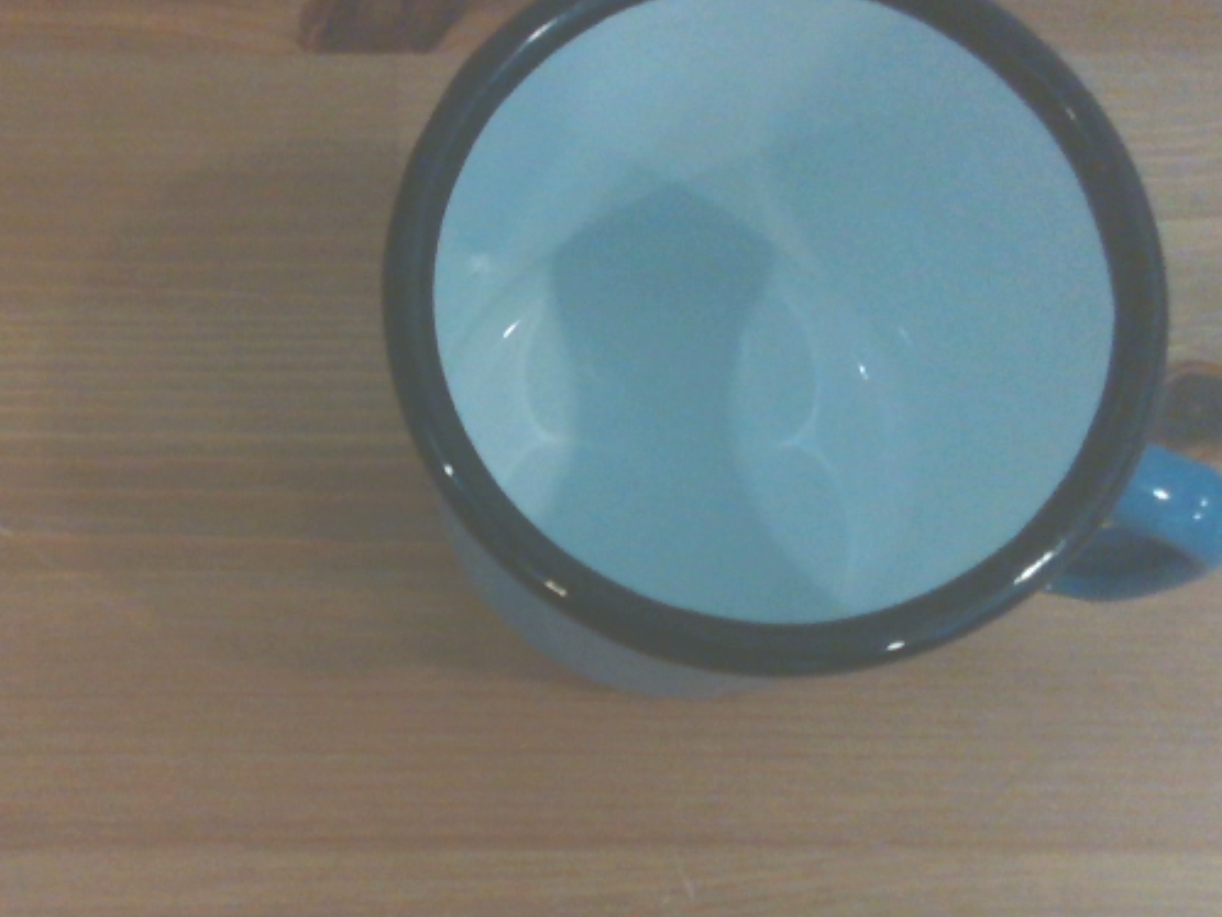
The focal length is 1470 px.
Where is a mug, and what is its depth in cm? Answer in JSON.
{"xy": [783, 316], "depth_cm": 24.0}
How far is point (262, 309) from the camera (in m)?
0.254
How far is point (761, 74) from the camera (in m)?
0.197
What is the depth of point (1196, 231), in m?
0.254
